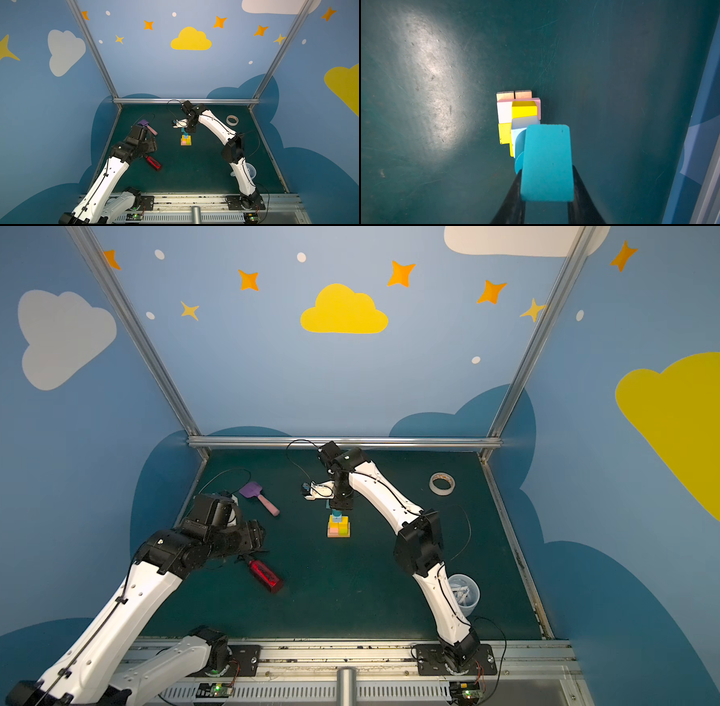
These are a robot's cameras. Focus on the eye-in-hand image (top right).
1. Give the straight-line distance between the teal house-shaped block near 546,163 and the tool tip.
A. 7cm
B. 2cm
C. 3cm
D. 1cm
C. 3cm
